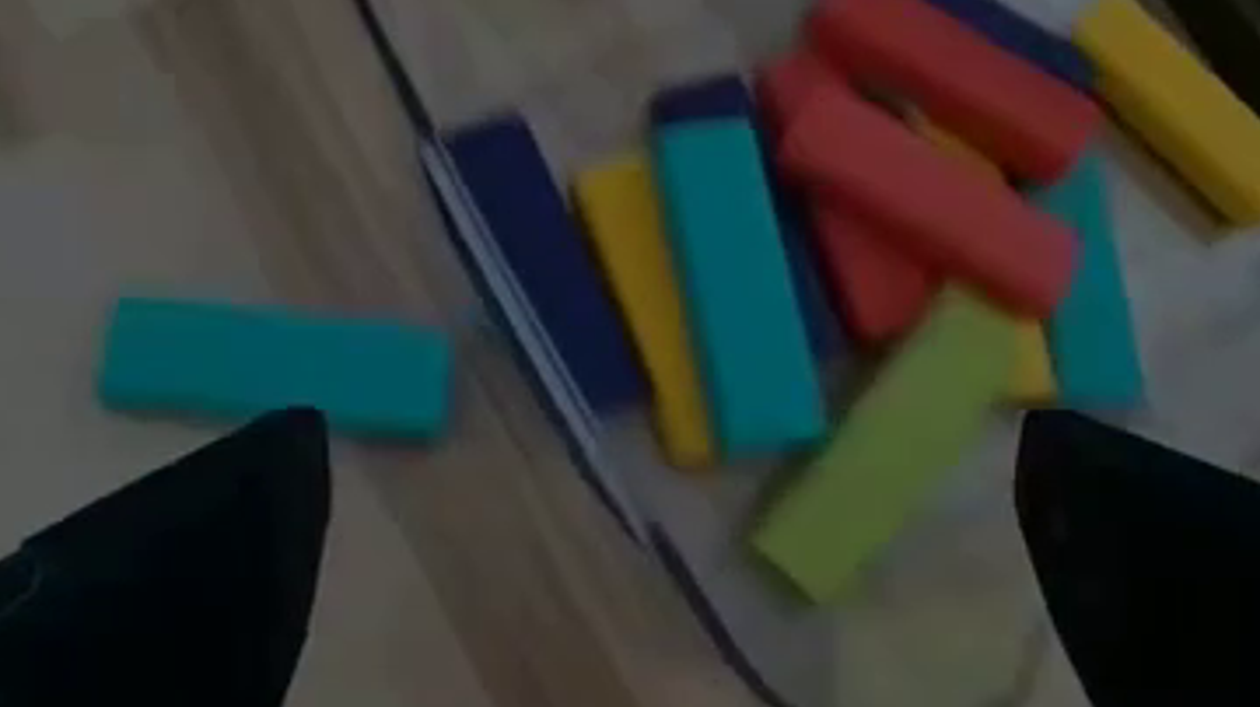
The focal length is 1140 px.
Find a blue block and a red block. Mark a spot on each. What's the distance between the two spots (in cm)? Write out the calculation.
Blue block: pixel (750, 337), depth ≈ 25.3 cm
Red block: pixel (890, 40), depth ≈ 28.6 cm
Difference across the image ≈ 8.3 cm
Depth difference = 28.6 - 25.3 = 3.3 cm
Straight-line distance = √(difference across the image² + depth difference²) = √(8.3² + 3.3²) = 8.9 cm
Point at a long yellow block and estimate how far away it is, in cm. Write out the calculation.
Position in the image: (1240, 166)
Edges: (1151, 147), (1216, 78)
Span in pixels = √((1216 - 1151)² + (147 - 78)²) = 95 px
True span ≈ 2.6 cm
Distance from the camera = focal length · true span / span in pixels = 1140 · 2.6 / 95 = 31.2 cm
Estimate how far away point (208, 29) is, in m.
0.29
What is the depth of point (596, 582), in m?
0.26
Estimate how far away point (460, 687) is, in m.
0.25
